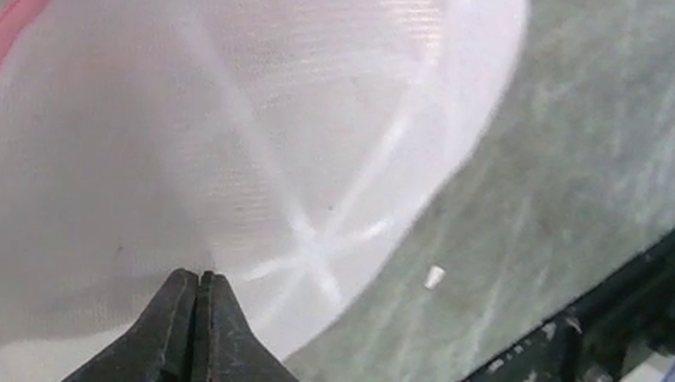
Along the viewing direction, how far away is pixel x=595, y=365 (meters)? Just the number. 0.425
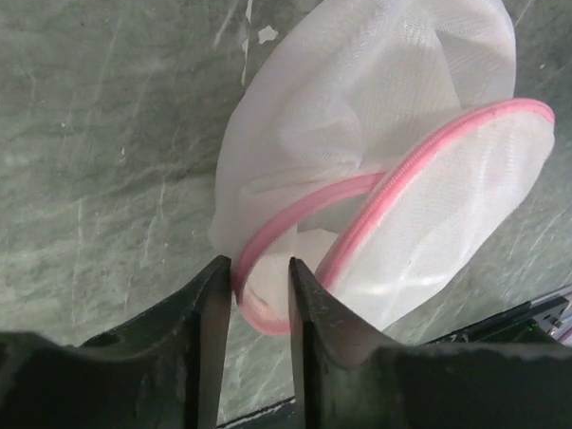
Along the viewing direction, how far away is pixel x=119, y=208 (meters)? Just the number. 0.169
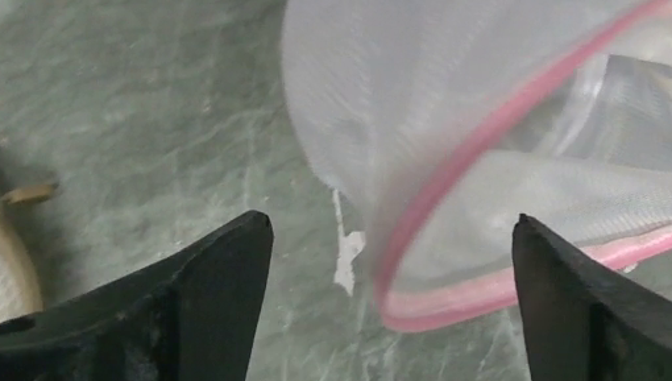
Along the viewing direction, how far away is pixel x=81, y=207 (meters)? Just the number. 0.250
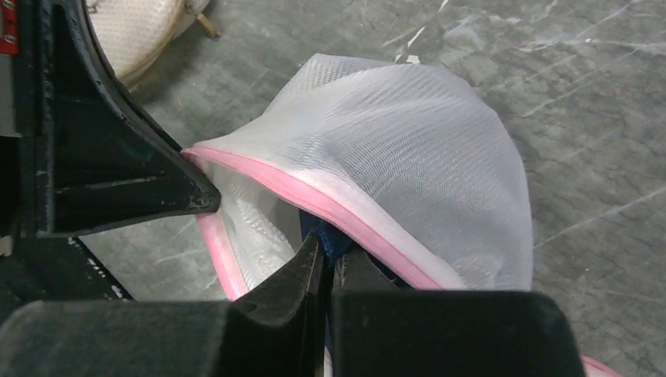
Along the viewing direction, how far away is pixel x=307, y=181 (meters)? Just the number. 0.128
